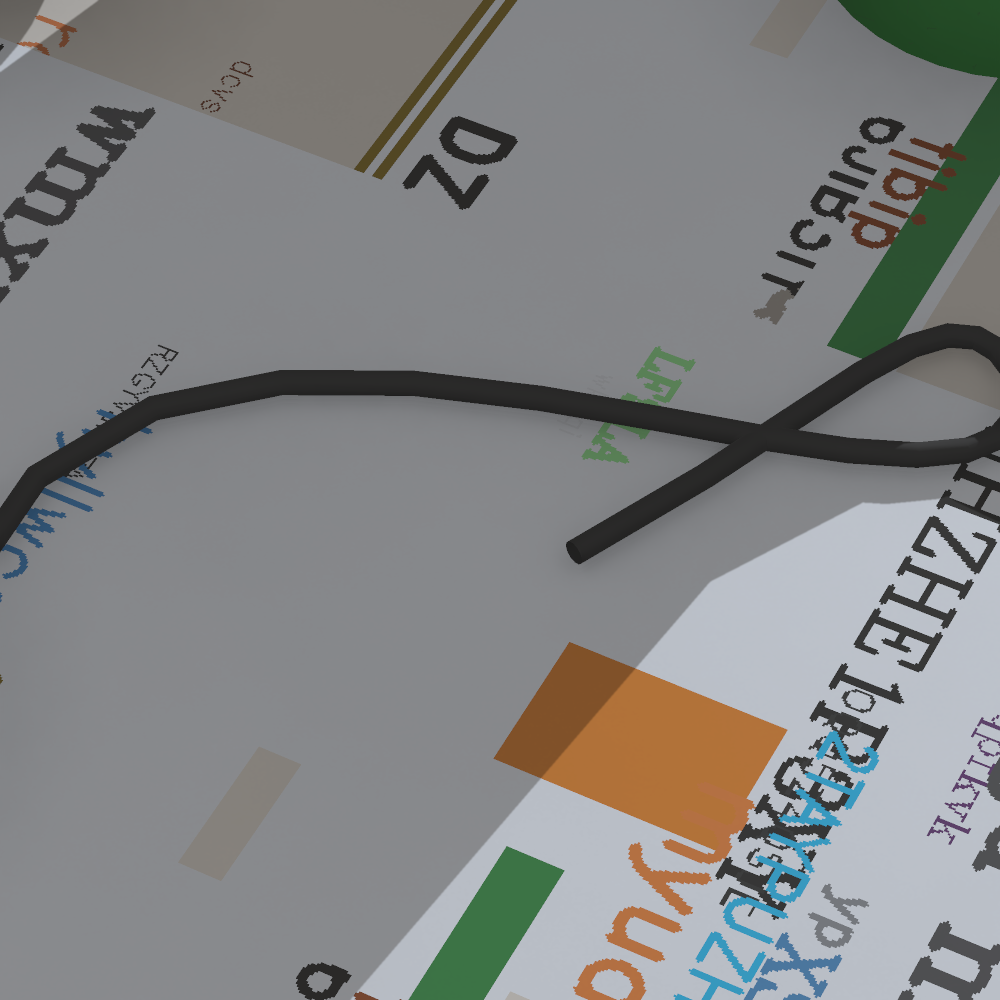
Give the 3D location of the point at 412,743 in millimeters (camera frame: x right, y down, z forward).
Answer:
(-16, 45, 798)

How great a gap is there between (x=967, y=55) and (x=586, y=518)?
0.15 m

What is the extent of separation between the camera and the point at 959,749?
79.7cm

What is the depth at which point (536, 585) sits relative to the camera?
0.82m

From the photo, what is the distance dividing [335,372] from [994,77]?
162 millimetres

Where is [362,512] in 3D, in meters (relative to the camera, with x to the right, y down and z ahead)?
(-0.026, 0.002, 0.834)

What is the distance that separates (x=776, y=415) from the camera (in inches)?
33.24

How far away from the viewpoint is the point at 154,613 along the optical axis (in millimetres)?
818

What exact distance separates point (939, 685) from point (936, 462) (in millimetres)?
53

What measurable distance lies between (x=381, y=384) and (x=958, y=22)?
0.15m

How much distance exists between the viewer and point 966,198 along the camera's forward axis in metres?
0.89

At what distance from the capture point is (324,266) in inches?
34.51

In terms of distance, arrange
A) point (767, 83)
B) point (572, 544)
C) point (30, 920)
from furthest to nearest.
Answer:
point (767, 83), point (572, 544), point (30, 920)

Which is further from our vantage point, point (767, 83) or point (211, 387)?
point (767, 83)

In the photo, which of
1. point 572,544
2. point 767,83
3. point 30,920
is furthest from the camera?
point 767,83

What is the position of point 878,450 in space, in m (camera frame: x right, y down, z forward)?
(0.073, -0.010, 0.839)

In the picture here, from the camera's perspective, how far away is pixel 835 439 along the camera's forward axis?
0.84 meters

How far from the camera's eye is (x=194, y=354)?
33.89 inches

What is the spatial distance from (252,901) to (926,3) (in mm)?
255

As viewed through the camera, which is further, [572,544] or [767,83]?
[767,83]

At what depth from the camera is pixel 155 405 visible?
846 millimetres

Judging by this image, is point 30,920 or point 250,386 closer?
point 30,920

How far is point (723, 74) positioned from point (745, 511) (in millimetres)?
121
